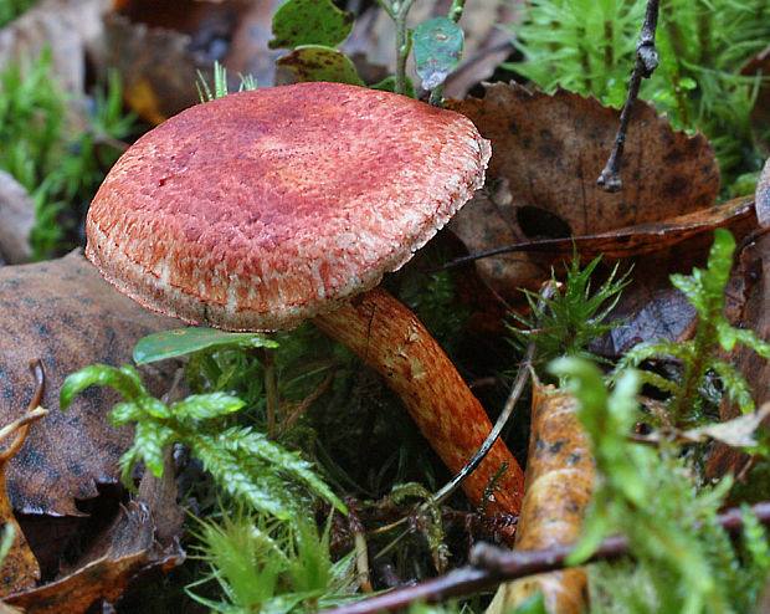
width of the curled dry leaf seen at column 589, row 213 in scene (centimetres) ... 3.5
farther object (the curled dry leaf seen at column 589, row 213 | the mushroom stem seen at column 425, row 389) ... curled dry leaf
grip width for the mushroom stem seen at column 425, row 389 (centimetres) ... 0.8
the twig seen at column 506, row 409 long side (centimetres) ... 3.0
